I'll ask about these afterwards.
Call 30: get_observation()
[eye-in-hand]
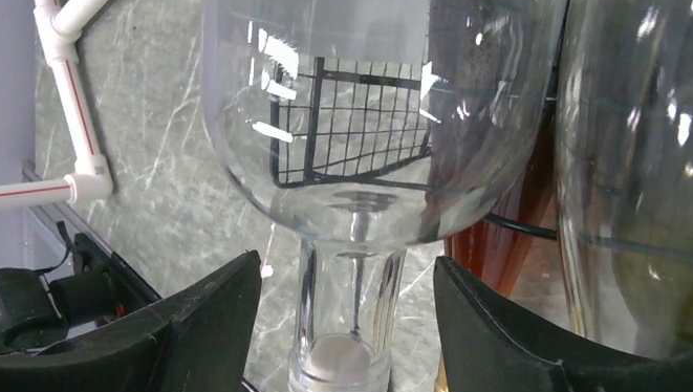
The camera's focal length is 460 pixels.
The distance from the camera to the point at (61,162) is 65.2 cm.
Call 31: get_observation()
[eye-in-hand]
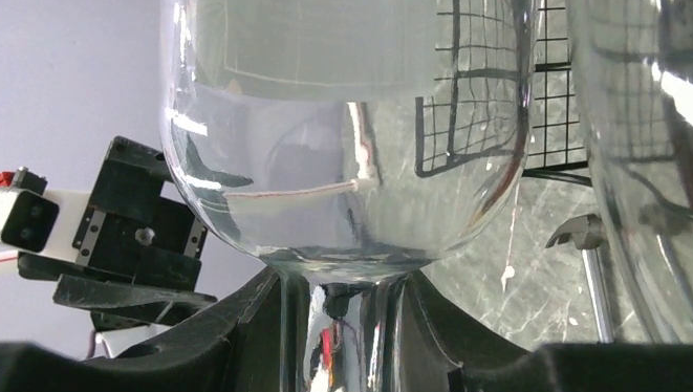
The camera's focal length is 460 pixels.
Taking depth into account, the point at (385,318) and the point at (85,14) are 76.0 cm apart.
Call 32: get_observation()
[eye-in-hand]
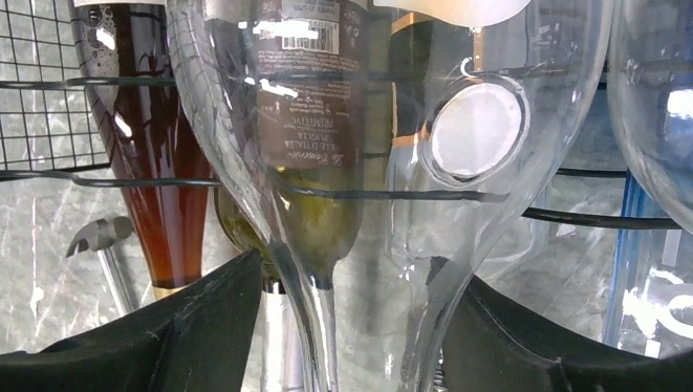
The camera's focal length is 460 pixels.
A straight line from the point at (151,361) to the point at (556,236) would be 22.0 cm long.
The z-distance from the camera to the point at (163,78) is 23.7 cm.
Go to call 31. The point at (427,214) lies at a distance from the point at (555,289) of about 29.9 cm.
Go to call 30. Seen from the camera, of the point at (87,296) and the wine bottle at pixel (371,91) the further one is the point at (87,296).
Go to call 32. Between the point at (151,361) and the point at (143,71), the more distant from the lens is the point at (143,71).
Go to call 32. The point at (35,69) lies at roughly 36.5 cm from the camera.
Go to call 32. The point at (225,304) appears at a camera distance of 11.0 cm.
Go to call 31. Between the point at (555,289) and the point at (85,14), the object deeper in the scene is the point at (85,14).
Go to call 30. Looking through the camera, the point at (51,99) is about 63.9 cm away.
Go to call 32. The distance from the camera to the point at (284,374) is 23.8 cm.
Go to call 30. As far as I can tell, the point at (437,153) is 11.3 cm from the camera.
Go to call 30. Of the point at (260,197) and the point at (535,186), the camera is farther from the point at (535,186).
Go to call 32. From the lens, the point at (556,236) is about 23.9 cm away.
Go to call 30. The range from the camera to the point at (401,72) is 10.7 cm.
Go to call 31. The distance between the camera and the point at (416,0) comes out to 9.2 cm.
